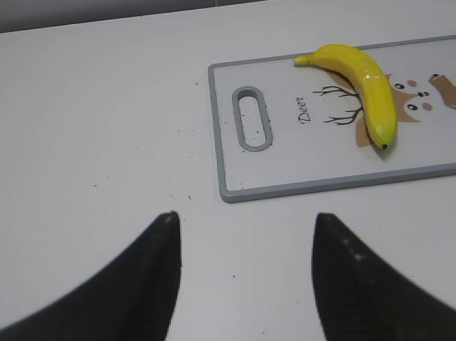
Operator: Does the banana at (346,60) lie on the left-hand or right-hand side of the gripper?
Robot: right
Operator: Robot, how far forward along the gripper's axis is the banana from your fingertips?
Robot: 40.7 centimetres
